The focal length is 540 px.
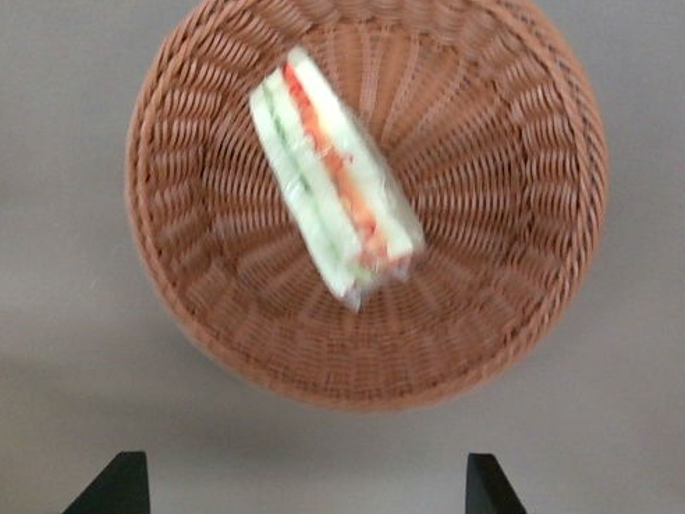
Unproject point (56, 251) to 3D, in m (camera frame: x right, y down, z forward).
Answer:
(-0.218, -0.004, 0.414)

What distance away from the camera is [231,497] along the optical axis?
1.614ft

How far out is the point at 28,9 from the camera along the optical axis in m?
0.357

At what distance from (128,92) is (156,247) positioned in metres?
0.109

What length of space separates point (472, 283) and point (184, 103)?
22.6cm

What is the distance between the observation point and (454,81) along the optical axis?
342mm

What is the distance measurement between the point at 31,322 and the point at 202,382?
14.5cm

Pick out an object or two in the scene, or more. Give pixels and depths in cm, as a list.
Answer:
- basket (515, 294): 36.8 cm

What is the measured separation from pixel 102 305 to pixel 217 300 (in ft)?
0.364

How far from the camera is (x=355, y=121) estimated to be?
299 mm

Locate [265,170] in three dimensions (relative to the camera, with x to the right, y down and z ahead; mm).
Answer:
(-51, -57, 363)

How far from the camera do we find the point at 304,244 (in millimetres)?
384

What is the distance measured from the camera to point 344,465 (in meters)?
0.471

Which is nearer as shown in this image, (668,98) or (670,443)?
(668,98)

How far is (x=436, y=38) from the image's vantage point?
331 mm

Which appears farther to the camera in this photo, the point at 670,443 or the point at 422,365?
the point at 670,443

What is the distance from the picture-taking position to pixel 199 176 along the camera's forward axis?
0.372 metres

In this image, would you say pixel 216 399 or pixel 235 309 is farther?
pixel 216 399
